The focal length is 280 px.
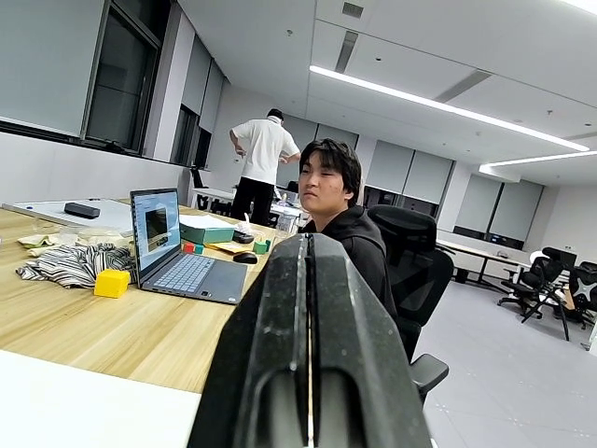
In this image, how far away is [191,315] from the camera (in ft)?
2.119

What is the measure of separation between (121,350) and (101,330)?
6.9 cm

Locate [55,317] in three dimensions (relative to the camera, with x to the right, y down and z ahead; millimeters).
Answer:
(-453, 155, 513)

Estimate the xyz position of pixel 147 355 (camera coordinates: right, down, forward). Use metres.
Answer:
(-0.271, 0.211, 0.490)

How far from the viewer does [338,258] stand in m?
0.076

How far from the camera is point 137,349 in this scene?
0.496m

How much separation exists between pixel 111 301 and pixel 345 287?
0.706 m

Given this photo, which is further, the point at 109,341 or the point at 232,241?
the point at 232,241

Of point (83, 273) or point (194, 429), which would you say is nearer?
point (194, 429)

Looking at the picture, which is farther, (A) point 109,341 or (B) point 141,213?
(B) point 141,213

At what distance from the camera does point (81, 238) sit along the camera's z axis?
0.886m

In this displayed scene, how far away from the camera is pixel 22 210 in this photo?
1.022 m

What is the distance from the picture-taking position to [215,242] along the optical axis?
128.6 cm

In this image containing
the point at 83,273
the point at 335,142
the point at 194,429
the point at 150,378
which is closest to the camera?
the point at 194,429

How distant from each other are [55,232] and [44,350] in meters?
0.631

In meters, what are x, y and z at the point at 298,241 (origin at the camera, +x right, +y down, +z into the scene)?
(-0.002, 0.003, 0.086)

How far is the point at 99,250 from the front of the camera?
2.528 ft

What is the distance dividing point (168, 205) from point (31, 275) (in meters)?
0.377

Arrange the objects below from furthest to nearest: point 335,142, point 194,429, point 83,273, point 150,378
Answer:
point 335,142, point 83,273, point 150,378, point 194,429

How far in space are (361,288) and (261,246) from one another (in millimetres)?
1331

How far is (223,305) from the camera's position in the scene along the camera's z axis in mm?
725

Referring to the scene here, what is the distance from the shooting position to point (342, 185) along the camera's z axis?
3.401 feet

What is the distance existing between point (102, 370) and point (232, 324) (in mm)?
507
